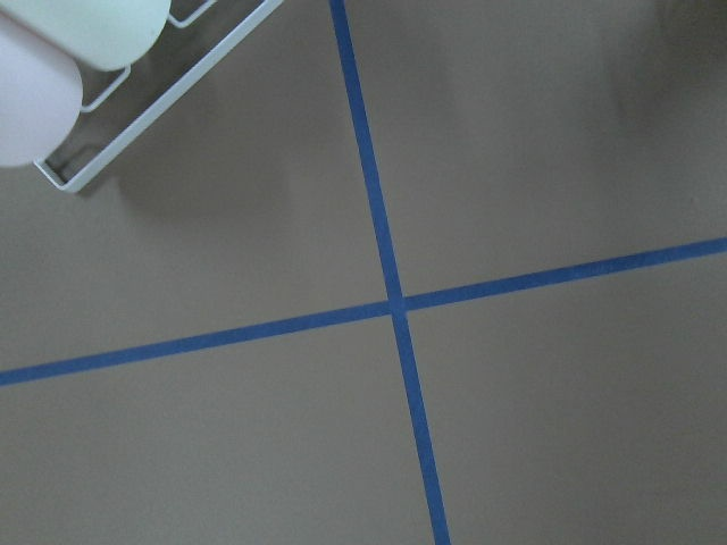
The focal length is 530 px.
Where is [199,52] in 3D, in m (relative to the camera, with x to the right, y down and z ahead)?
(-0.113, -0.154, 0.364)

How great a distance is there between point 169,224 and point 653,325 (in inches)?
13.01

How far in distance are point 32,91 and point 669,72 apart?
1.253ft

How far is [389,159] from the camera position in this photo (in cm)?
35.7

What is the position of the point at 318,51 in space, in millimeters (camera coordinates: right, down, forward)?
(-31, -153, 361)

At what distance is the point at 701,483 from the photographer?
0.343m

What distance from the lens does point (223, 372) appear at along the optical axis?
0.357 m

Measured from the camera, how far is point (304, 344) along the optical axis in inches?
14.00

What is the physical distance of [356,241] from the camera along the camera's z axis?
0.356 meters

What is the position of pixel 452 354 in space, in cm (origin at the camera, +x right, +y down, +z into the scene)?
(5.9, 5.3, 35.1)

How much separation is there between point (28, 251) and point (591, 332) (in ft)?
1.267

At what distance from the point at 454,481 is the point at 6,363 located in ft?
1.039

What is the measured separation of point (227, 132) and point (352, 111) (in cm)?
8.7

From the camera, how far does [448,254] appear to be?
35.3 cm

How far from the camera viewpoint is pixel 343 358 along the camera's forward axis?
13.94 inches

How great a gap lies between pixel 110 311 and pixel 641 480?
371 millimetres

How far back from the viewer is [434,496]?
13.74 inches

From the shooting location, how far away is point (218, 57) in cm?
36.2
